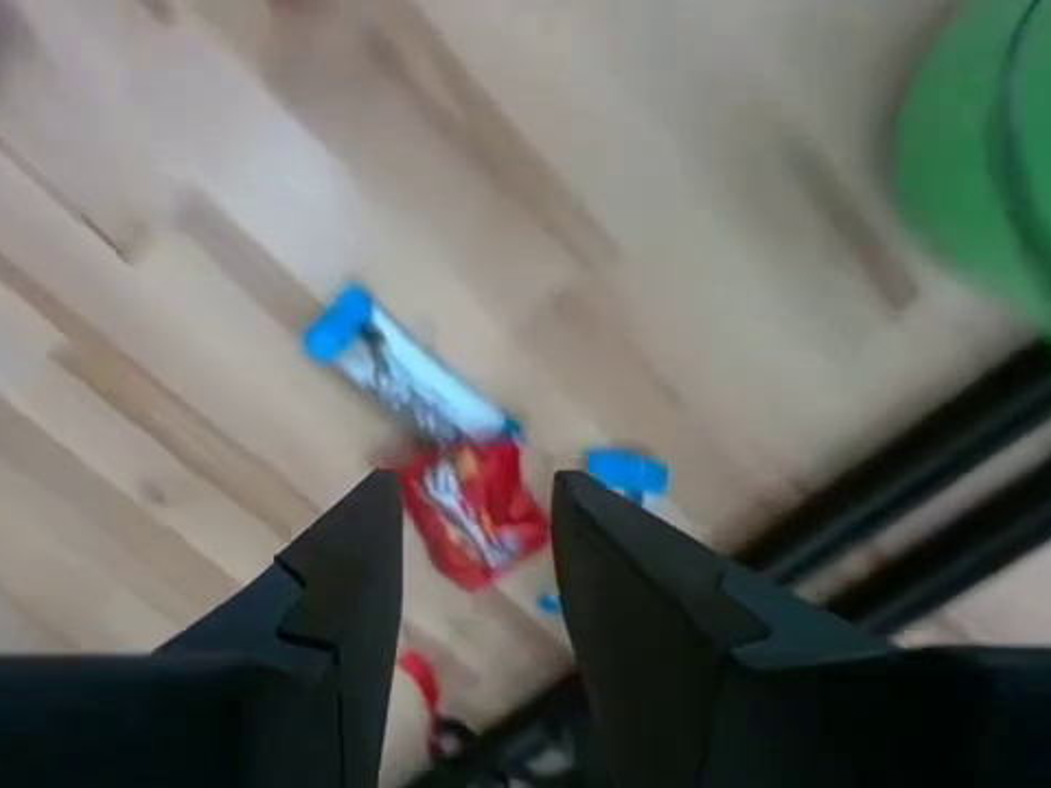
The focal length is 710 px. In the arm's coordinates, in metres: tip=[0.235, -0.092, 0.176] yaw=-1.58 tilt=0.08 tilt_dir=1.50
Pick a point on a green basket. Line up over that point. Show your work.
Green basket: pixel (1012, 176)
Where the gripper would land: (493, 275)
Offset right in the picture ≈ 0.120 m
Offset up in the picture ≈ 0.045 m
Picture right, in the arm's axes = (cos(yaw), sin(yaw)) = (cos(-1.58), sin(-1.58)) = (-0.009, -1.000)
Picture up, in the arm's axes = (-sin(yaw), cos(yaw)) = (1.000, -0.009)
Move = offset right × picture right + offset up × picture up = 0.120 × (-0.009, -1.000) + 0.045 × (1.000, -0.009) = (0.044, -0.120) m
Goal = tip + move = (0.235, -0.092) + (0.044, -0.120) = (0.279, -0.212) m
Distance to move = √(0.044² + (-0.120)²) = 0.128 m
Lined up before moving (within 0.02 m)? 0.128 ≥ 0.02, so no
